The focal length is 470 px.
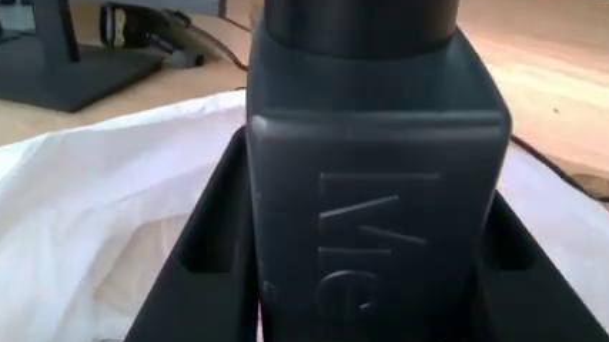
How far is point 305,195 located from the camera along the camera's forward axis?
2.49 inches

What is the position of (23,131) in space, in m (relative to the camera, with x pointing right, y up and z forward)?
(-0.261, 0.037, 0.445)

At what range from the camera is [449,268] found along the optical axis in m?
0.072

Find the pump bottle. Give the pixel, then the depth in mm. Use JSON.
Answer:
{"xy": [368, 178], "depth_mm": 62}

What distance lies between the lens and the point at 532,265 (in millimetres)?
82

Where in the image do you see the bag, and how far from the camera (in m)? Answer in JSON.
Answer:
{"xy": [26, 235], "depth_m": 0.234}

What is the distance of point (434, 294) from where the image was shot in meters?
0.076

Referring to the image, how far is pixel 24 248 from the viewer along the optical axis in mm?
235

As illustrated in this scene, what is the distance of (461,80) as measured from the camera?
6.3 centimetres

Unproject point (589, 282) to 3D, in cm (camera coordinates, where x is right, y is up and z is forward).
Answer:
(11.6, -4.5, 19.4)

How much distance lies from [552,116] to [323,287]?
0.439 metres

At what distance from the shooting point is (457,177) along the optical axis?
0.062 metres

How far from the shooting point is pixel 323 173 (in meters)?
0.061

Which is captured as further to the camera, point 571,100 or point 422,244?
point 571,100

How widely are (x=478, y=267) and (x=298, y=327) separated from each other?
32 millimetres

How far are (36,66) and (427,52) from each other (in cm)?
61.9

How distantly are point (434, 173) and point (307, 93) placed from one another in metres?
0.019

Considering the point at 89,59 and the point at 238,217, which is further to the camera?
the point at 89,59

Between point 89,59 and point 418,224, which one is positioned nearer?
point 418,224
